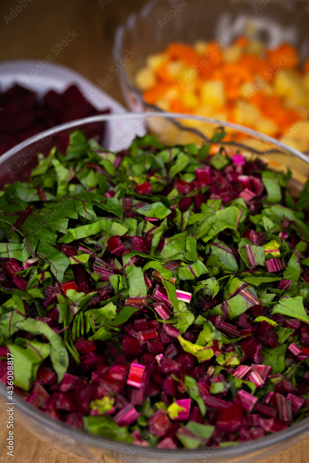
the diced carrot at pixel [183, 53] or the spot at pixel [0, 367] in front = The spot at pixel [0, 367]
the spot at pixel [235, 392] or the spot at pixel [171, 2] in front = The spot at pixel [235, 392]
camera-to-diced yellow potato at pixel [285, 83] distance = 435 millimeters
